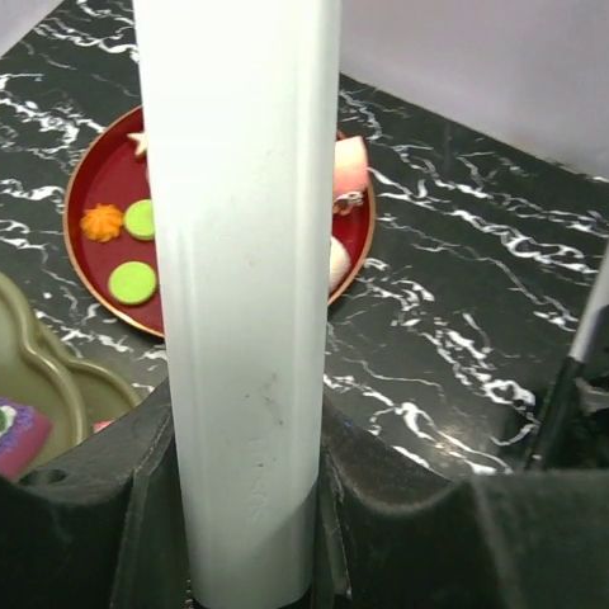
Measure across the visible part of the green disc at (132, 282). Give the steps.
True size ≈ 4.3 cm
Endpoints: (132, 261), (132, 305)
Size in the image = 305 - 261 = 44 px
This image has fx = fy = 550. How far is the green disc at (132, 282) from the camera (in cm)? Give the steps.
Distance from the camera = focal length × true size / size in the image = 550 × 4.3 / 44 = 53.8 cm
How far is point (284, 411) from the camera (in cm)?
7.8
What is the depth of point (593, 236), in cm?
55.5
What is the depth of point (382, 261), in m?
0.541
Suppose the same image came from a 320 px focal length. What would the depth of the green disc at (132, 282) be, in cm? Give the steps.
Distance from the camera = focal length × true size / size in the image = 320 × 4.3 / 44 = 31.3 cm
